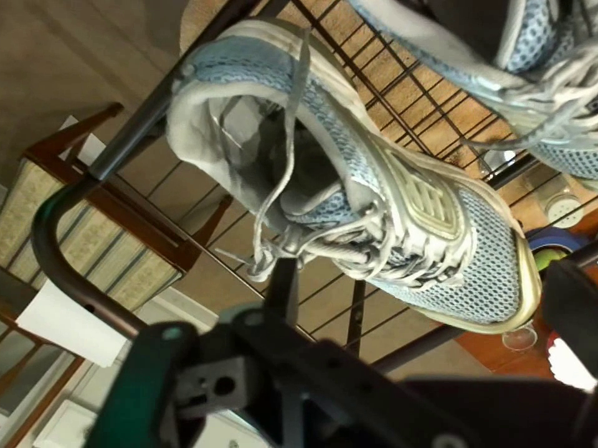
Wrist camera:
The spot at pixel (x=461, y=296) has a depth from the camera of 0.269 m.
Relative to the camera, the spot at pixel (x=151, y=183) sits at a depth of 1.718 m.
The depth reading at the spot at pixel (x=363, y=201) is 0.205 m.
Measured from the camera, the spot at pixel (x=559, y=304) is 0.142 m away.
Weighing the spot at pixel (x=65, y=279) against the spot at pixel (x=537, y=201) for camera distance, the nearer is the spot at pixel (x=65, y=279).
